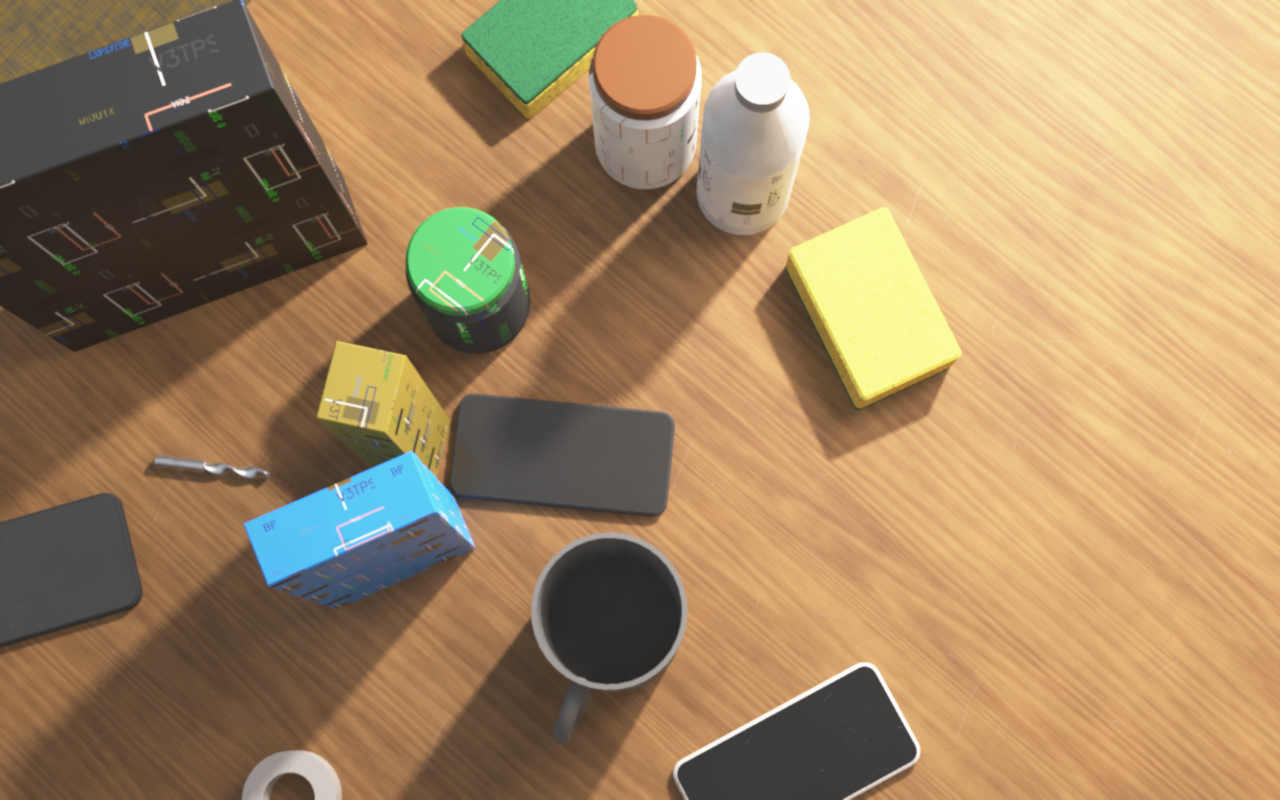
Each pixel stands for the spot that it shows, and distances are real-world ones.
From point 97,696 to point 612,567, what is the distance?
0.335 meters

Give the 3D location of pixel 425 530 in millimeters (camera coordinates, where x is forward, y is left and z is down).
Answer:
(891, 118, 72)

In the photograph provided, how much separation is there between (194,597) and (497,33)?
0.417 meters

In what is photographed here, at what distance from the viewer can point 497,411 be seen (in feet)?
3.433

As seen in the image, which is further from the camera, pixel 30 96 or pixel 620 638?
pixel 620 638

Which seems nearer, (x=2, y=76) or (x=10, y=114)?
(x=10, y=114)

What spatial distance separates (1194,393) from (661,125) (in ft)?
1.290

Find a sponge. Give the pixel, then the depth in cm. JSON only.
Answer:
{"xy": [540, 45], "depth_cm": 106.8}

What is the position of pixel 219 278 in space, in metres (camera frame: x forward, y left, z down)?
(1.034, 0.269, -0.078)

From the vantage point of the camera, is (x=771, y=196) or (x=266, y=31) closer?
(x=771, y=196)

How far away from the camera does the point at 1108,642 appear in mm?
1024

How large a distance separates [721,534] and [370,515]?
271 mm

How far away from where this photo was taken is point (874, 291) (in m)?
1.029

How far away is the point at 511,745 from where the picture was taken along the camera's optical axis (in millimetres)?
1014

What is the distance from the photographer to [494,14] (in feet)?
3.519

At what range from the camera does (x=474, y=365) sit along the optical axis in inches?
41.77

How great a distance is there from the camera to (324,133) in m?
1.092

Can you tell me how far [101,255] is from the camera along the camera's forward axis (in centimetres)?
92.7
